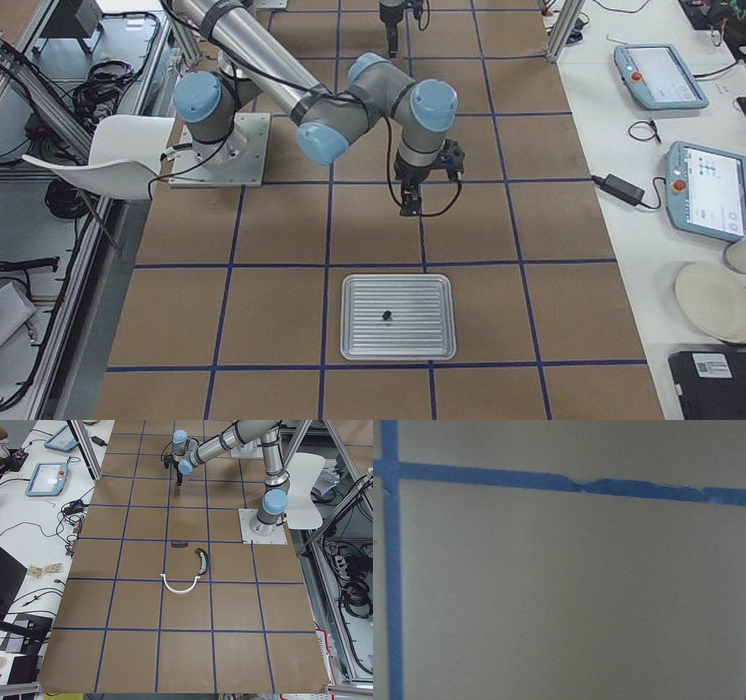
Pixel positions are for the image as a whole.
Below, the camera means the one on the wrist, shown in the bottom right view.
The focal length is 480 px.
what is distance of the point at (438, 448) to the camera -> Approx. 11.8 inches
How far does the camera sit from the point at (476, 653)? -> Approx. 12.9 inches
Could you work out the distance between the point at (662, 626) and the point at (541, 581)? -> Approx. 3.3 inches
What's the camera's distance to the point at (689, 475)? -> Approx. 11.2 inches
